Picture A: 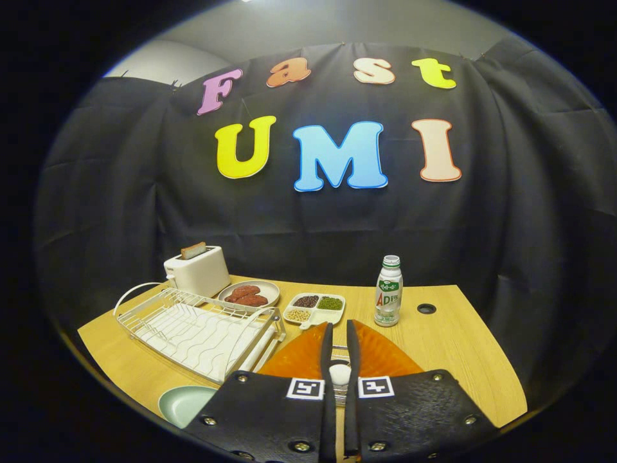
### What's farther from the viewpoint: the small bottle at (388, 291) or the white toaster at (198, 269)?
The white toaster.

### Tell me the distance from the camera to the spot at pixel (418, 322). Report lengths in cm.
43.4 cm.

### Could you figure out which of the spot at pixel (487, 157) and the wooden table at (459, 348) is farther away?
The spot at pixel (487, 157).

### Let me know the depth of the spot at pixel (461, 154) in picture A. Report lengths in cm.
60.1 cm.

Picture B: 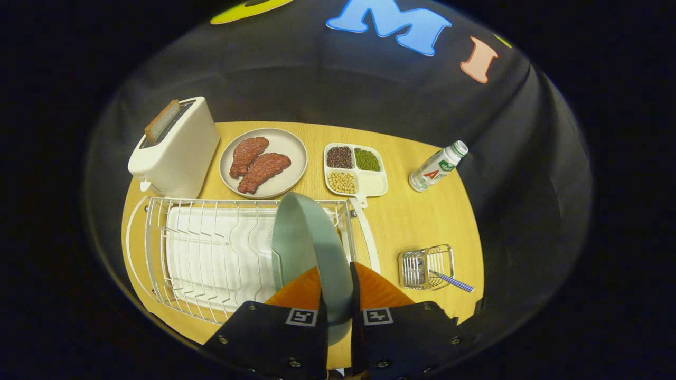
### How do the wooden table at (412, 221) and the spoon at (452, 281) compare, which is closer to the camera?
The spoon.

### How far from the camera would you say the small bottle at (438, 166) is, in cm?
36.5 cm.

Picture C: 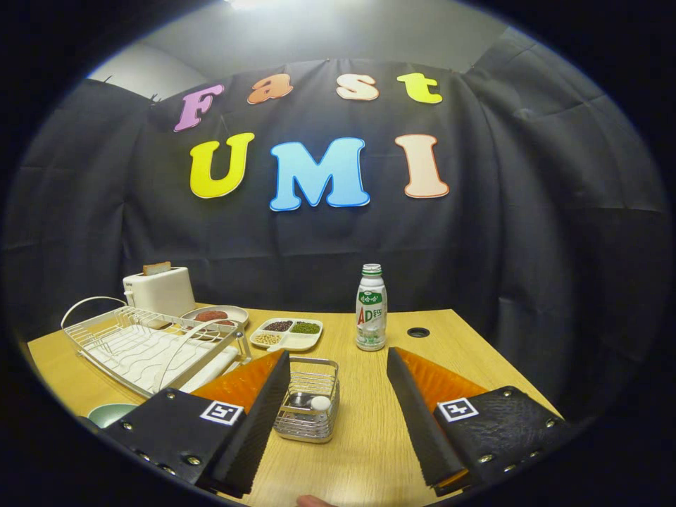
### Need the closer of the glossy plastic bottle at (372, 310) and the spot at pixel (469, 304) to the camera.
The glossy plastic bottle at (372, 310).

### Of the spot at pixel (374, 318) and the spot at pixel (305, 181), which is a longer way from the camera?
The spot at pixel (305, 181).

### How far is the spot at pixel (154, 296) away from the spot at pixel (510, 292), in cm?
112.3 cm.

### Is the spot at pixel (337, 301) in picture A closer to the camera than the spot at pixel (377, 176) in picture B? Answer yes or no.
No.

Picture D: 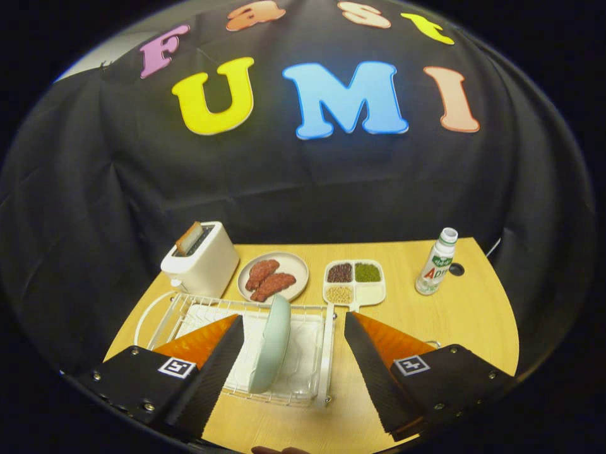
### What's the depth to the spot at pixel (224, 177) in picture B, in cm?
31.0 cm.

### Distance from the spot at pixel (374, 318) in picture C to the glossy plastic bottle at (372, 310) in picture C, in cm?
2.1 cm.

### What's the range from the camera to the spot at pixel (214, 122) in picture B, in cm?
44.7 cm.

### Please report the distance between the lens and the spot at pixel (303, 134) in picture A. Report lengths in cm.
76.8 cm.

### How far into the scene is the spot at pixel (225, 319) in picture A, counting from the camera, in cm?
48.0 cm.

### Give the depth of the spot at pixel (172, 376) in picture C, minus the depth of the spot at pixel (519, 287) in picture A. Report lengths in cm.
-19.6 cm.

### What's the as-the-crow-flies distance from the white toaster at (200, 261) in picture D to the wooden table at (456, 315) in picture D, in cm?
65.1 cm.

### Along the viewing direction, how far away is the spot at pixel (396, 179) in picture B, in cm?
46.6 cm.

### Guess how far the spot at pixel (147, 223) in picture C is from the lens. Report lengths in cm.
78.9 cm.

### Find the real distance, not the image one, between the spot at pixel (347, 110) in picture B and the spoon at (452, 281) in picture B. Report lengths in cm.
65.0 cm.

